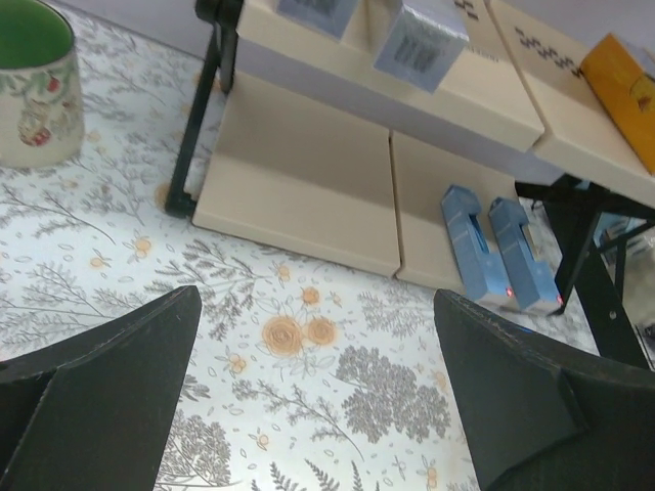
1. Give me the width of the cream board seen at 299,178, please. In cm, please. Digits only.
22.3
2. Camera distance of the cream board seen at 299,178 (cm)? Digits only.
46.4
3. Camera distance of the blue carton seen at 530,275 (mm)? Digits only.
483
